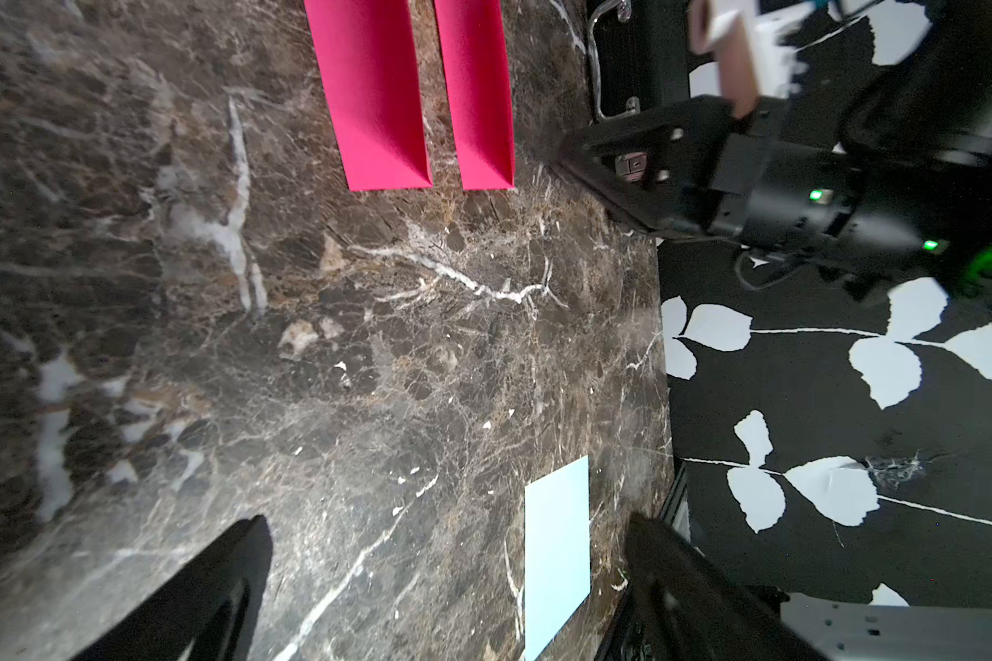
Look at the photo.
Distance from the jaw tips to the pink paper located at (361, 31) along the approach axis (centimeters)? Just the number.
15
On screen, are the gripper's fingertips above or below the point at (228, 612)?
above
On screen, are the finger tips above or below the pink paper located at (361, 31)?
below
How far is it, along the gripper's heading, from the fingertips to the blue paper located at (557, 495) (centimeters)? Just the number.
15
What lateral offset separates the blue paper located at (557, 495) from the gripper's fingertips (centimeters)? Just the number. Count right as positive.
9
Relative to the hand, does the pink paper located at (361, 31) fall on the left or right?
left
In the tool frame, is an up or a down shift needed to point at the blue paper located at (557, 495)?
down
